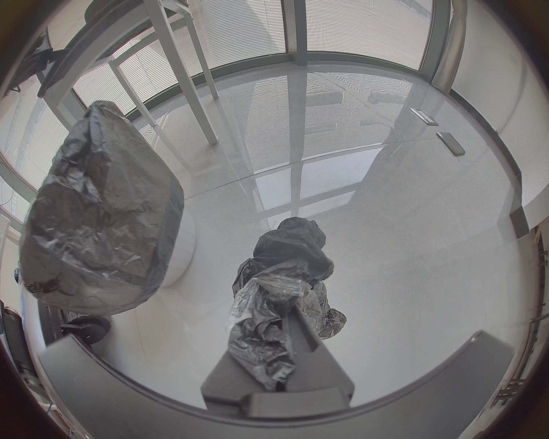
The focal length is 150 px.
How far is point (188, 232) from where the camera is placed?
0.783ft

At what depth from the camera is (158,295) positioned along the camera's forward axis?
0.221 m

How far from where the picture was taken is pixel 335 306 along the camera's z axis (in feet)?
0.600

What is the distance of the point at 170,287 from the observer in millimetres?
224
